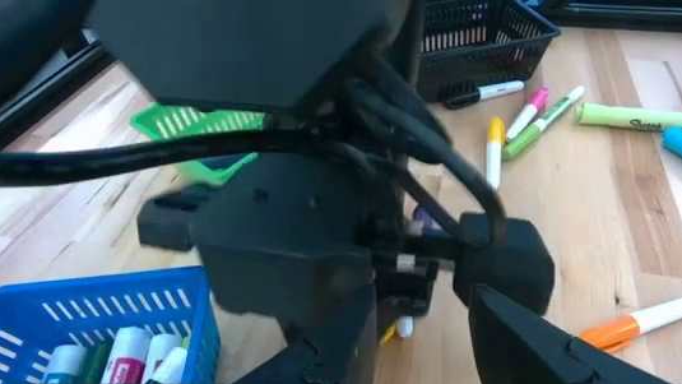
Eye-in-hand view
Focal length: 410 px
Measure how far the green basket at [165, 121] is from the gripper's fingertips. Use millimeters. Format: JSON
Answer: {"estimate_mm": 300}
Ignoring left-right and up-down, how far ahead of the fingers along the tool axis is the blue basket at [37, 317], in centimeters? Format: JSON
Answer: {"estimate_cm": 9.1}
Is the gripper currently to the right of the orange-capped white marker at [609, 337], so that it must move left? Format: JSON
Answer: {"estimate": false}
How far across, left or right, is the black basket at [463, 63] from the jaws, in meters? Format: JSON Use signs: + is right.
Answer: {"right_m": 0.057}
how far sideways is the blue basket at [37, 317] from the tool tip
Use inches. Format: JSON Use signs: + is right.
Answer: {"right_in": -7.7}
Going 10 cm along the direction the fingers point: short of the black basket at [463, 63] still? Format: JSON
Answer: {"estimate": true}
